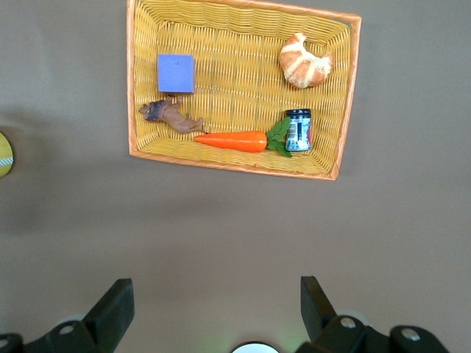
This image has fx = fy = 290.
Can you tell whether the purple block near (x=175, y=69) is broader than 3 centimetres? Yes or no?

Yes.

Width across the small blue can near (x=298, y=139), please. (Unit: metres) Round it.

Roughly 0.04 metres.

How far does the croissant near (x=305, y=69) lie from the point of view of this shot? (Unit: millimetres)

Roughly 508 millimetres.

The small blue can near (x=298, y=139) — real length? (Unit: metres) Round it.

Roughly 0.08 metres.

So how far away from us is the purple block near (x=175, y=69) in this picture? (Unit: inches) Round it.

Roughly 20 inches.

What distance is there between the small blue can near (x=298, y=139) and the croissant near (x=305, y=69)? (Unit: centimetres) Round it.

Roughly 13 centimetres.

